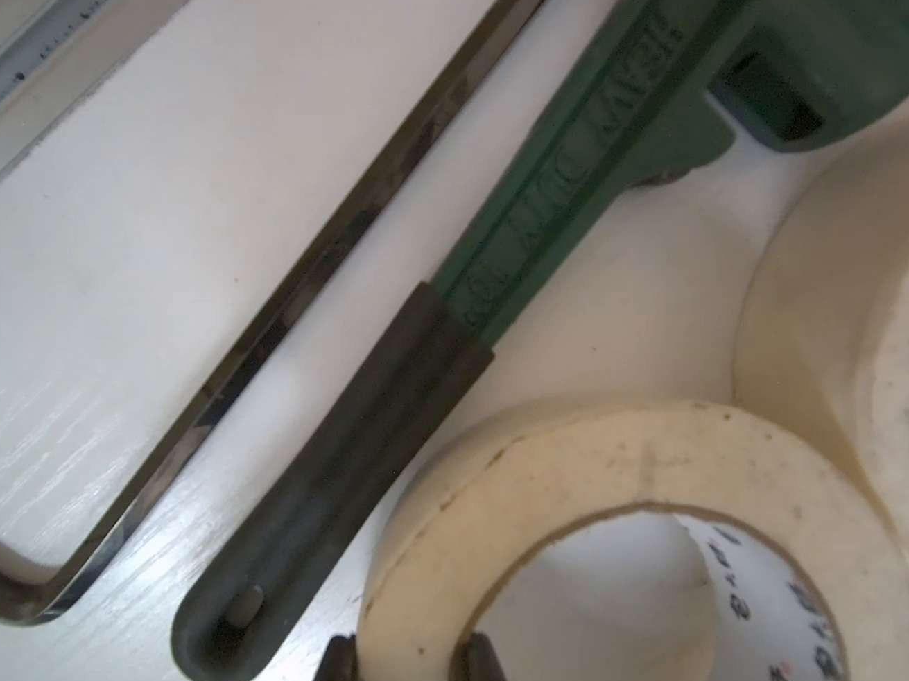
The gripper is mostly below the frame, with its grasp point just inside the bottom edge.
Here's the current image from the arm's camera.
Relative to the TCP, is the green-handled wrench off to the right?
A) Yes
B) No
A)

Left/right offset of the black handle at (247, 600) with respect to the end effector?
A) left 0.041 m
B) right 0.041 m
A)

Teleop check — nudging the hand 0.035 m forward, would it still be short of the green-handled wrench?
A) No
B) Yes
B)

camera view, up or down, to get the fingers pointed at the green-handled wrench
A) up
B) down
A)

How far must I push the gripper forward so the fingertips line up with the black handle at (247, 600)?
0.020 m

